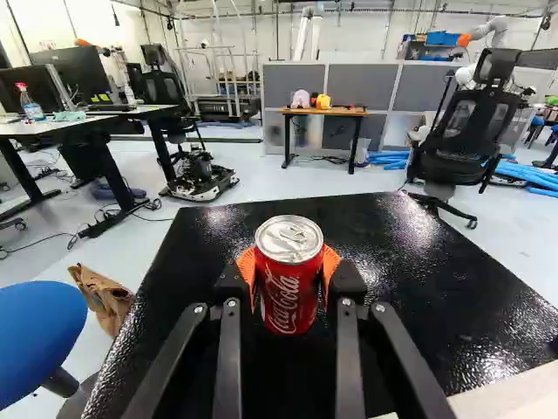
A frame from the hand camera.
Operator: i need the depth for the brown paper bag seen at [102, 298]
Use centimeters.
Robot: 86.6 centimeters.
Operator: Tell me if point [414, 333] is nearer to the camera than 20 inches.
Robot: Yes.
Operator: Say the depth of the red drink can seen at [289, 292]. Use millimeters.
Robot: 161 millimeters.
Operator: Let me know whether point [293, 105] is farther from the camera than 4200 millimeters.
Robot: No.
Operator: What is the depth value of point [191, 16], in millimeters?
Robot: 5479 millimeters.
